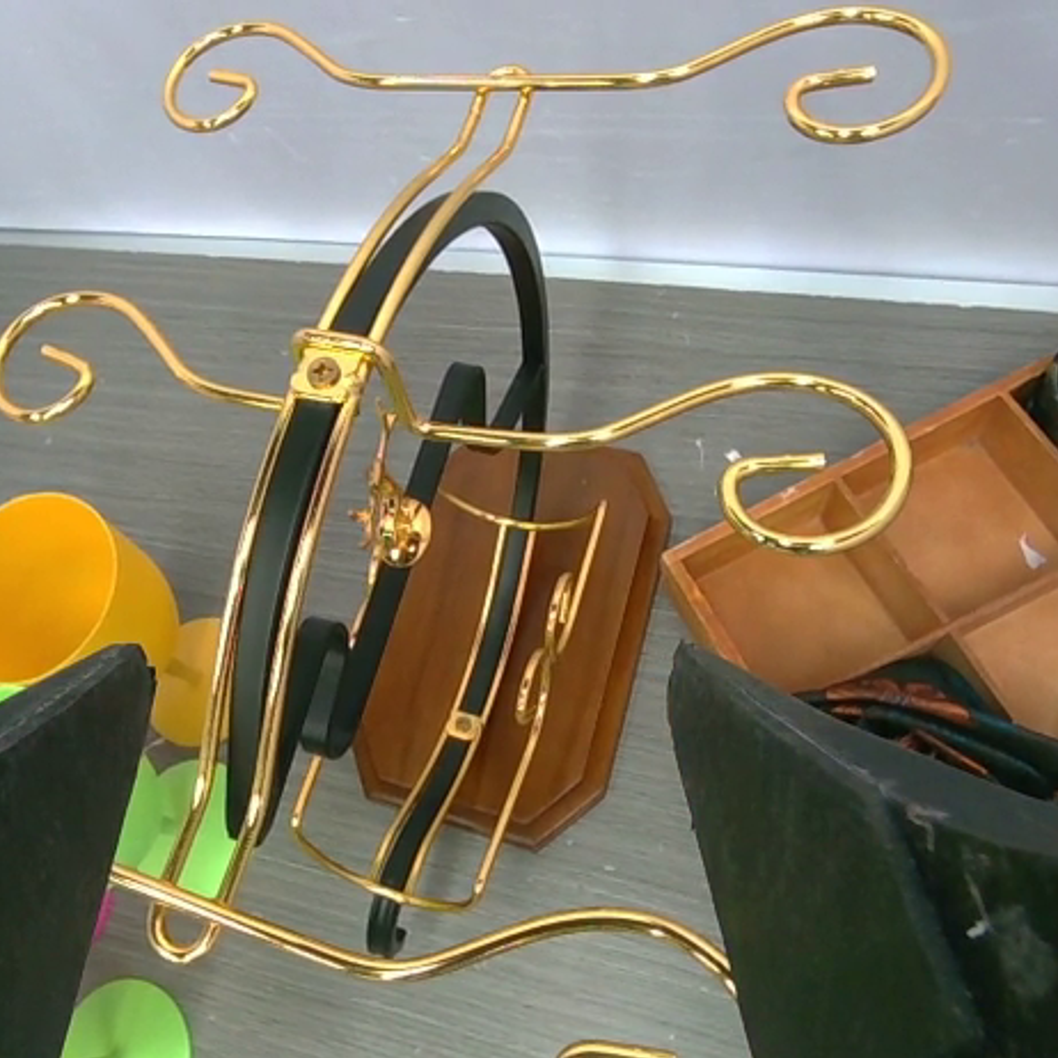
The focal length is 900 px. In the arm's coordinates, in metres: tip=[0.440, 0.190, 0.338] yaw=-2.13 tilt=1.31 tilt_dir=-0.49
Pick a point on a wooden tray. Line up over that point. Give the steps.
Wooden tray: pixel (1008, 573)
Going straight down, the gripper lands at: (571, 863)
Error right in the image ≈ 0.218 m
Error up in the image ≈ 0.126 m
Image right, in the arm's axes = (cos(yaw), sin(yaw)) = (cos(-2.13), sin(-2.13)) = (-0.531, -0.848)
Image up, in the arm's axes = (-sin(yaw), cos(yaw)) = (0.848, -0.531)
Move = error right × image right + error up × image up = 0.218 × (-0.531, -0.848) + 0.126 × (0.848, -0.531) = (-0.009, -0.252) m
New position = tip + move = (0.440, 0.190) + (-0.009, -0.252) = (0.431, -0.062) m
Distance to move = √((-0.009)² + (-0.252)²) = 0.252 m
Lined up before moving (within 0.02 m)? 0.252 ≥ 0.02, so no
